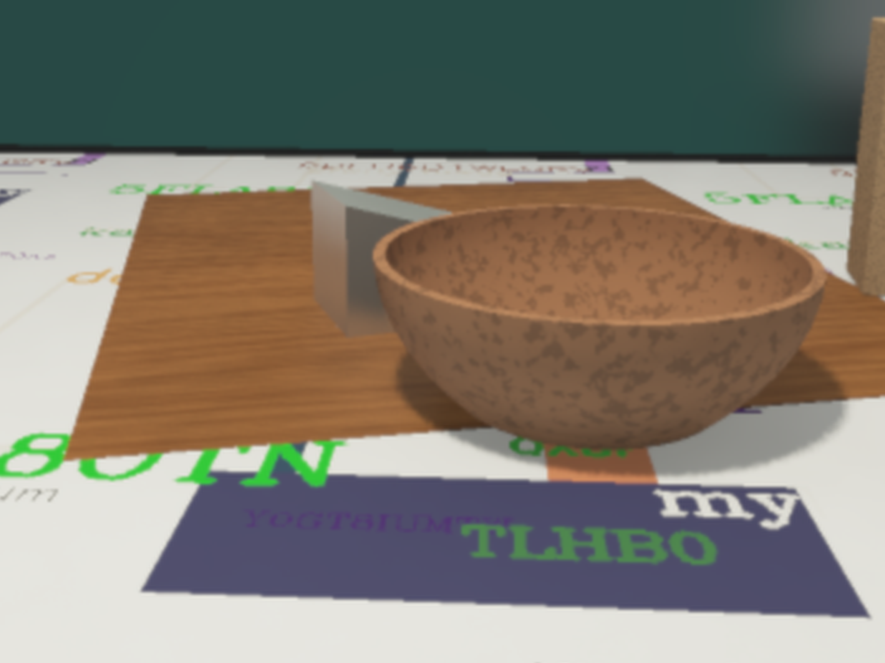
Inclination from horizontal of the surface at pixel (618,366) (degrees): 73 deg
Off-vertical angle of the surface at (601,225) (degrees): 9 deg
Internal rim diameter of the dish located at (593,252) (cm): 11.1 cm
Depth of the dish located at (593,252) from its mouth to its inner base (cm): 3.6 cm
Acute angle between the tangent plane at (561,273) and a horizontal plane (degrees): 60 deg
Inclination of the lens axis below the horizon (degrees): 20 deg
